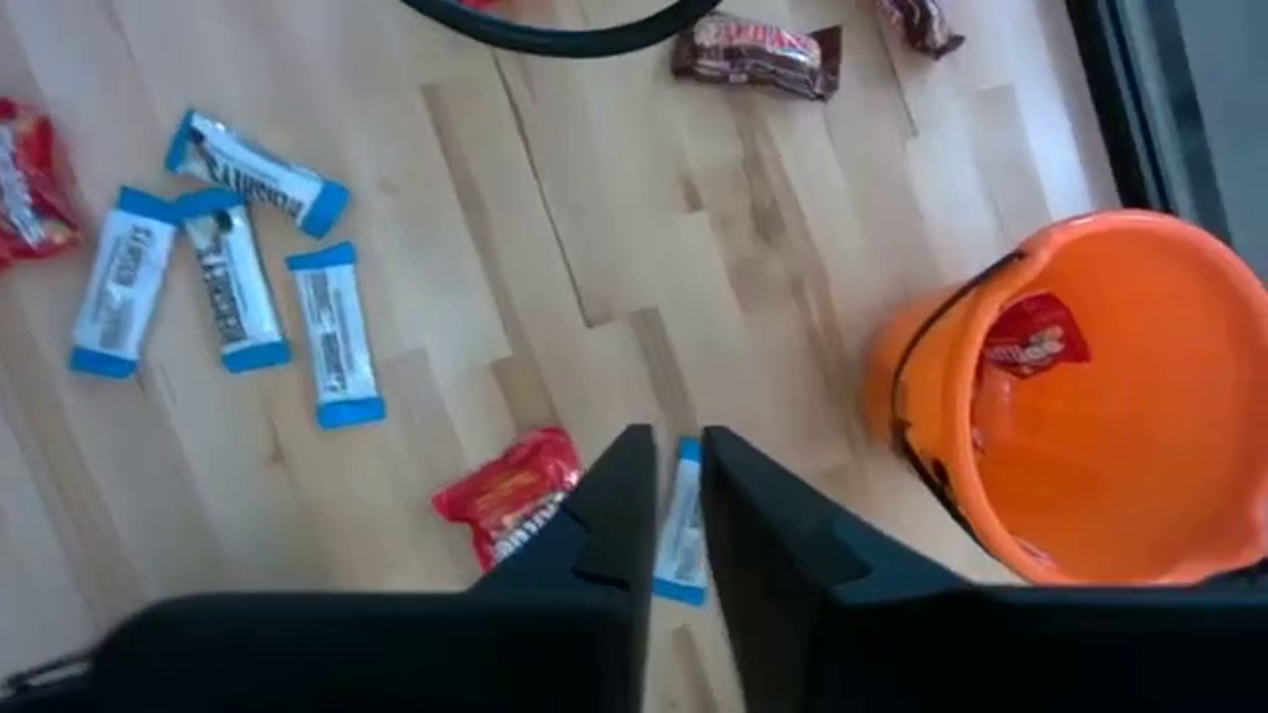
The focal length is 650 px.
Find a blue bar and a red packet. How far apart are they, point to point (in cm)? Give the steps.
Blue bar: pixel (678, 519), depth ≈ 36.2 cm
Red packet: pixel (512, 492), depth ≈ 34.7 cm
Difference in the image plane ≈ 9.2 cm
Depth difference = 36.2 - 34.7 = 1.5 cm
Distance = sqrt(difference in the image plane^2 + depth difference^2) = sqrt(9.2^2 + 1.5^2) = 9.3 cm
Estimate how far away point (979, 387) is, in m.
0.390
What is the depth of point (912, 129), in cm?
39.4
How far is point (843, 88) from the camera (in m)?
0.387
